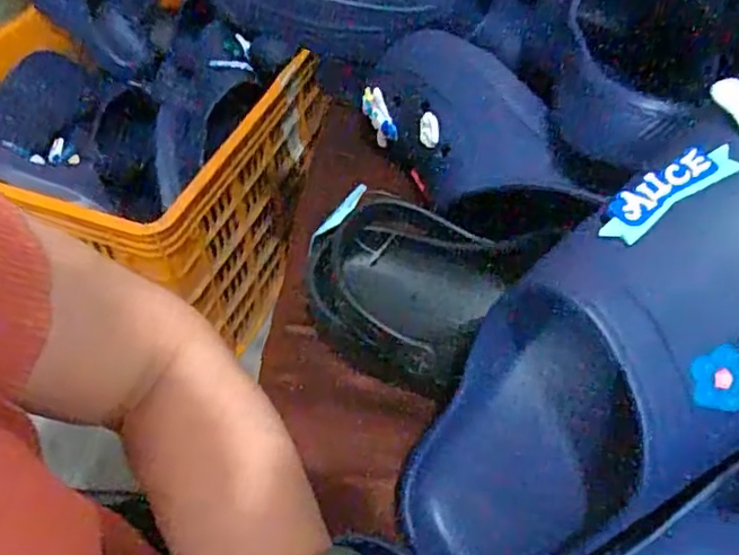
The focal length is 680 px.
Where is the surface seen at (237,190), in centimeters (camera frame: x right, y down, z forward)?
(-18.3, -12.1, 93.9)

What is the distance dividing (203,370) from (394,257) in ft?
0.562

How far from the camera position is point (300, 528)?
0.970ft

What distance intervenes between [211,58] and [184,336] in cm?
80.8

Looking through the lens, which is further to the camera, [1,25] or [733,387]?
[1,25]

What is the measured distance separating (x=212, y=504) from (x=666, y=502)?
0.701ft

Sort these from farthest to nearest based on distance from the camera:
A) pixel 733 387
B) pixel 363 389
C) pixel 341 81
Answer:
pixel 341 81 > pixel 363 389 > pixel 733 387

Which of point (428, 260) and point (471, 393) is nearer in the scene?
point (471, 393)

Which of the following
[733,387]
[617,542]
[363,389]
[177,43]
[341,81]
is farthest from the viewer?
[177,43]

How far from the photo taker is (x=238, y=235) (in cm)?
101.0

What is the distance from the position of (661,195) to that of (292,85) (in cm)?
76.5

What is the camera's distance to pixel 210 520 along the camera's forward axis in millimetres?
290

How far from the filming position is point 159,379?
298 millimetres

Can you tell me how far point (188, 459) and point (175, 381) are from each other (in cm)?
3.4

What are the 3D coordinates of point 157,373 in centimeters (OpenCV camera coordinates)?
(-9.3, 4.2, 29.8)

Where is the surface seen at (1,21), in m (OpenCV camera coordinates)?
(-0.589, -0.409, 1.088)

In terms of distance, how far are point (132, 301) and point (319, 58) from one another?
68.2 cm

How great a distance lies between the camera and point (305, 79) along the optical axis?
0.973 metres

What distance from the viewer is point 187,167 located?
43.70 inches

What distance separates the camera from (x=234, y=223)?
0.969 meters

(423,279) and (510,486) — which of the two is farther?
(423,279)

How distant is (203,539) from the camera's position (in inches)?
11.39

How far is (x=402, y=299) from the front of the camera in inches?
17.48
